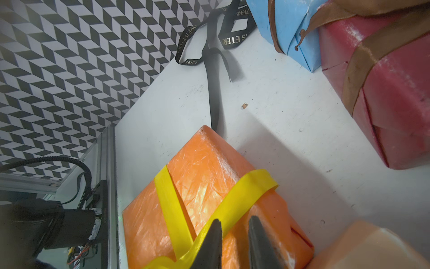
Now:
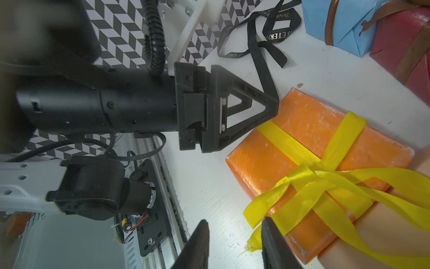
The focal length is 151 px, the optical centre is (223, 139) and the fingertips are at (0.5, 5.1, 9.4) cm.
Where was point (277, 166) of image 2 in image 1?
[157, 241]
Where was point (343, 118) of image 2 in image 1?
[233, 187]
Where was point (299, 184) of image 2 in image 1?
out of view
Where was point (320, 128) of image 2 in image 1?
[208, 196]
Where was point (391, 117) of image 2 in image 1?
[333, 163]
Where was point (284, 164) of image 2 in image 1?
[163, 239]
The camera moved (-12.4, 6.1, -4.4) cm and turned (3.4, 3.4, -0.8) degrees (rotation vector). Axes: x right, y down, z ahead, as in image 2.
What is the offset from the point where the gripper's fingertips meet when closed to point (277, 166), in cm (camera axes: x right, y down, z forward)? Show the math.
Same point in image 1: (157, 241)
Lens distortion: small
Without the rotation = (157, 241) rotated by (-3.4, -3.4, 0.8) degrees = (141, 257)
Shift in x = 141 − 277 = -136 px
Pixels from centre = 141 − 223 = -82 px
Depth = (focal length × move right − pixels from centre × move ahead) / shift = (151 × (-12.4) − (-82) × (-4.4)) / (-136) = (-1872.4 − 360.8) / (-136) = -2233.2 / (-136) = 16.4 cm
Right of the camera = (x − centre x) × depth / focal length = (277 − 223) × 16.4 / 151 = 5.9 cm
Down from the camera = (y − centre y) × depth / focal length = (166 − 139) × 16.4 / 151 = 2.9 cm
Offset = (right, down, depth) − fingertips = (5.9, 2.9, 16.4) − (0.5, 5.1, 9.4) = (5.4, -2.2, 7.0) cm
Between the fingers? no
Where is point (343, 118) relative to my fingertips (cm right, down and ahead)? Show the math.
Same point in image 1: (233, 187)
Lens distortion: small
Without the rotation = (233, 187) rotated by (-3.4, -3.4, 0.8) degrees = (223, 197)
Shift in x = 223 − 343 = -120 px
Pixels from centre = 223 − 223 = 0 px
Depth = (focal length × move right − pixels from centre × move ahead) / shift = (151 × (-12.4) − 0 × (-4.4)) / (-120) = (-1872.4 − 0) / (-120) = -1872.4 / (-120) = 15.6 cm
Right of the camera ≈ 12.5 cm
Down from the camera ≈ -2.0 cm
Offset = (right, down, depth) − fingertips = (12.5, -2.0, 15.6) − (0.5, 5.1, 9.4) = (12.0, -7.1, 6.2) cm
Between the fingers? no
